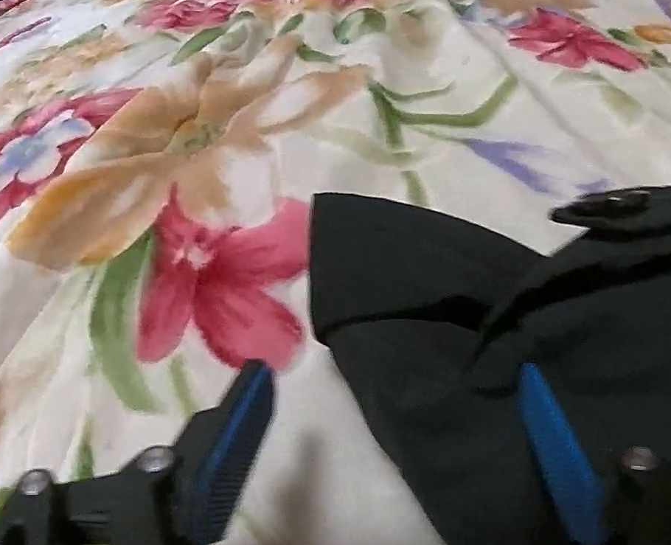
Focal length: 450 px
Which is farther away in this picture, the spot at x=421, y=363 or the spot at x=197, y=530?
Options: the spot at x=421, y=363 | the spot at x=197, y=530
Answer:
the spot at x=421, y=363
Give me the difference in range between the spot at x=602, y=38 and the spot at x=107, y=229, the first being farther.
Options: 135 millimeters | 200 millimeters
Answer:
135 millimeters
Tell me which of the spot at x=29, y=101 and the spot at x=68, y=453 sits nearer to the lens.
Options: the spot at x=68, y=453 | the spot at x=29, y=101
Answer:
the spot at x=68, y=453
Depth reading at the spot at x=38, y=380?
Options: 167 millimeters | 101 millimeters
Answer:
167 millimeters
